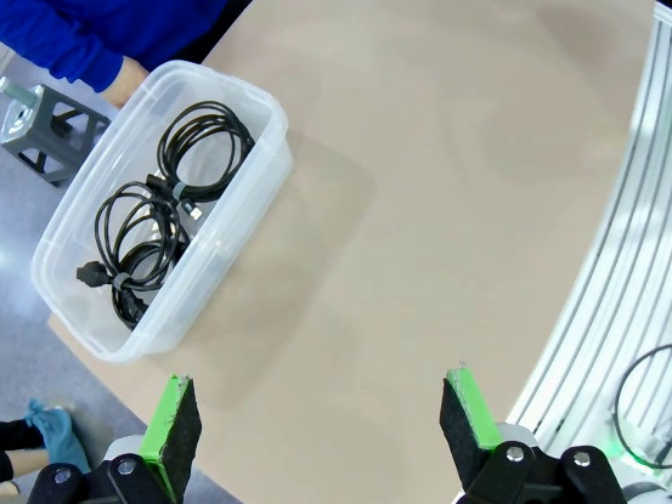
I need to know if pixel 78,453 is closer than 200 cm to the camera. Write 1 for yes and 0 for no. 1
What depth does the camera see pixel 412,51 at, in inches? The depth is 21.7 in.
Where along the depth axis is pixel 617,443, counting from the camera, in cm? The depth is 48.5 cm.
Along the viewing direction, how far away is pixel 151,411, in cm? Depth: 49.7 cm.
